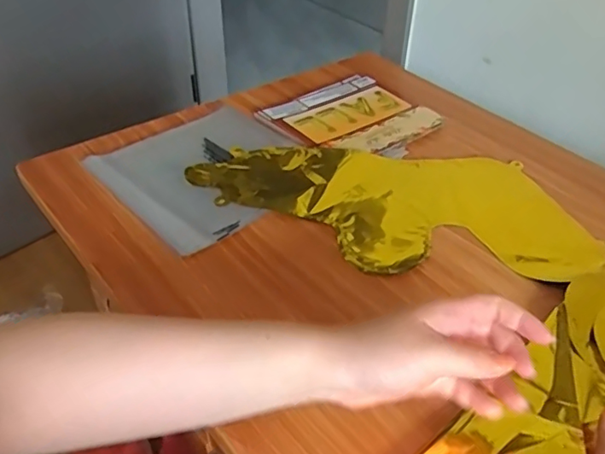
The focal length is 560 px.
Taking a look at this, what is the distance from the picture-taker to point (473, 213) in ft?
1.917

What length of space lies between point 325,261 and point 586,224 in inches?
11.28

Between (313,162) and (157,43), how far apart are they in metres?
1.313

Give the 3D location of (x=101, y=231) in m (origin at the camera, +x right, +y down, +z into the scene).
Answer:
(-0.195, 0.005, 0.559)

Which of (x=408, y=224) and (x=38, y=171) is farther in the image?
(x=38, y=171)

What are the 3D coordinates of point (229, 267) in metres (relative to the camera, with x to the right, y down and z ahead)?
(-0.068, 0.039, 0.538)

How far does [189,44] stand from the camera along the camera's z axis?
1827mm

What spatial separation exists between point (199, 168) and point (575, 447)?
46.0 centimetres

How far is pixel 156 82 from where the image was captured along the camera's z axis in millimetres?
1834

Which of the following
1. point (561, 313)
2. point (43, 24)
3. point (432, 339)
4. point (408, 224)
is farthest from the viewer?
point (43, 24)

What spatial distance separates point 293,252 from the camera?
551mm

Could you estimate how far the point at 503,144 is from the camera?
70.9cm

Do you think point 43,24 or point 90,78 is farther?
point 90,78

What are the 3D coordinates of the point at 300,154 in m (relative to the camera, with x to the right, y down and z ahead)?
(-0.002, -0.086, 0.663)

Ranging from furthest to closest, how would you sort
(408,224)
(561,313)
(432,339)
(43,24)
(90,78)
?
(90,78) > (43,24) > (408,224) > (561,313) > (432,339)

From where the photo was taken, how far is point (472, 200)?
597 mm

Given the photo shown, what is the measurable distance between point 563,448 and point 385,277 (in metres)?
0.214

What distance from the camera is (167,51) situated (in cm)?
180.1

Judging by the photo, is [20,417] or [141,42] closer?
[20,417]

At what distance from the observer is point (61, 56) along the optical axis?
1632 millimetres

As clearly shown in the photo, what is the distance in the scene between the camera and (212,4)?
179.1 cm

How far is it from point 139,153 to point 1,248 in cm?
119.8

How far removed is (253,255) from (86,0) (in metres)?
1.344
